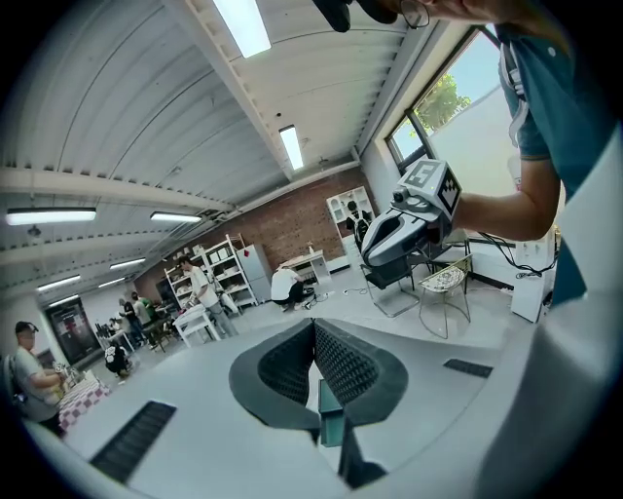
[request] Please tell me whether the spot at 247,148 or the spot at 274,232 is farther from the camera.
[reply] The spot at 274,232.
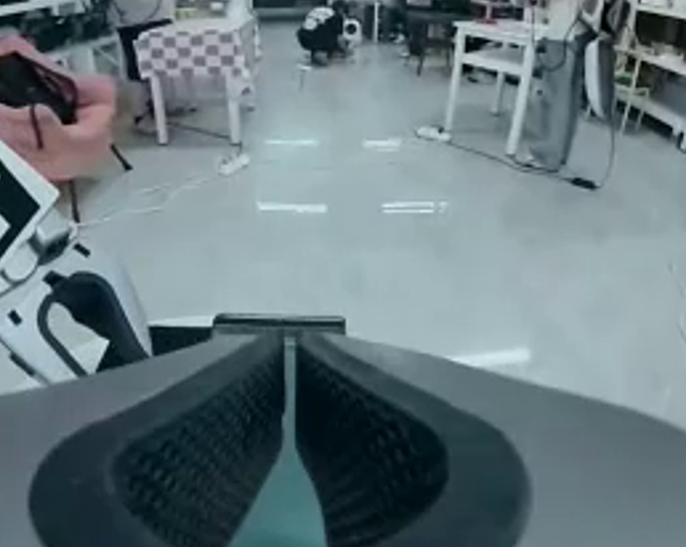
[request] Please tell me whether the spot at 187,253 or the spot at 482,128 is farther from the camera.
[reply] The spot at 482,128.
